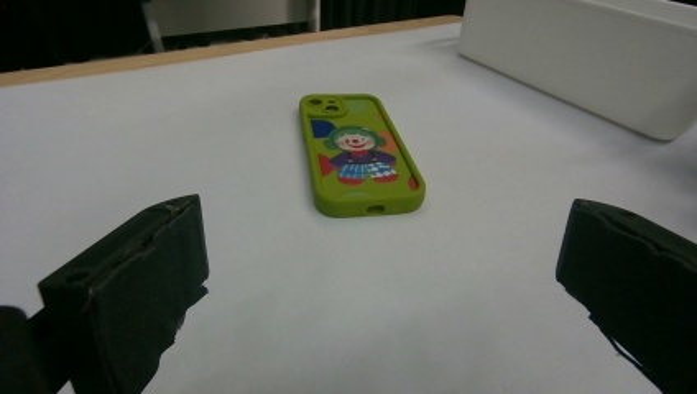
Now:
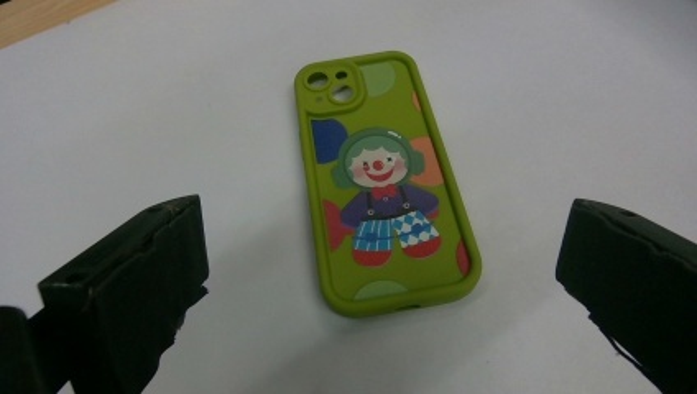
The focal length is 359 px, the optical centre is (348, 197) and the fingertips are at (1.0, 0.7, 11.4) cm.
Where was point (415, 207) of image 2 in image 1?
[380, 160]
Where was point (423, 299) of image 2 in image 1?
[386, 201]
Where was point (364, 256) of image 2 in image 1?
[345, 180]
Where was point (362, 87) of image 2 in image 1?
[345, 107]
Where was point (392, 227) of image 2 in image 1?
[365, 168]
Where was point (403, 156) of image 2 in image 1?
[372, 138]
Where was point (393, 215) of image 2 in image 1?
[366, 163]
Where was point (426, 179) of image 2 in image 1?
[387, 149]
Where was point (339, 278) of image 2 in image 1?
[328, 189]
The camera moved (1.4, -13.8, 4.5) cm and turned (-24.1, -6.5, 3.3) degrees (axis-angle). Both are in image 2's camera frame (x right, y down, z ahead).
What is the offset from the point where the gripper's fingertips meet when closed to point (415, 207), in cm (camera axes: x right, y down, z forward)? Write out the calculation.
Same point in image 1: (380, 160)
Lens distortion: small
Without the rotation = (380, 160) rotated by (24.1, 6.5, -3.3) degrees = (423, -16)
Disparity in y = -16 − 207 = -223 px
Pixels from centre = -16 − 197 = -213 px
Depth = (focal length × move down − pixels from centre × move ahead) ÷ disparity = (359 × (-13.8) − (-213) × 4.5) ÷ (-223) = (-4954.2 − (-958.5)) ÷ (-223) = -3995.7 ÷ (-223) = 17.9 cm
Right of the camera = (x − centre x) × depth ÷ focal length = (415 − 348) × 17.9 ÷ 359 = 3.3 cm
Down from the camera = (y − centre y) × depth ÷ focal length = (207 − 197) × 17.9 ÷ 359 = 0.5 cm
Offset = (right, down, depth) − fingertips = (3.3, 0.5, 17.9) − (1.0, 0.7, 11.4) = (2.3, -0.2, 6.5) cm
Between the fingers? no
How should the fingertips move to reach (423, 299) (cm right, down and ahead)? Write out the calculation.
Same point in image 1: (386, 201)
Lens distortion: small
Without the rotation = (386, 201) rotated by (24.1, 6.5, -3.3) degrees = (429, 36)
Disparity in y = 36 − 299 = -263 px
Pixels from centre = 36 − 197 = -161 px
Depth = (focal length × move down − pixels from centre × move ahead) ÷ disparity = (359 × (-13.8) − (-161) × 4.5) ÷ (-263) = (-4954.2 − (-724.5)) ÷ (-263) = -4229.7 ÷ (-263) = 16.1 cm
Right of the camera = (x − centre x) × depth ÷ focal length = (423 − 348) × 16.1 ÷ 359 = 3.4 cm
Down from the camera = (y − centre y) × depth ÷ focal length = (299 − 197) × 16.1 ÷ 359 = 4.6 cm
Offset = (right, down, depth) − fingertips = (3.4, 4.6, 16.1) − (1.0, 0.7, 11.4) = (2.4, 3.9, 4.7) cm
Between the fingers? no
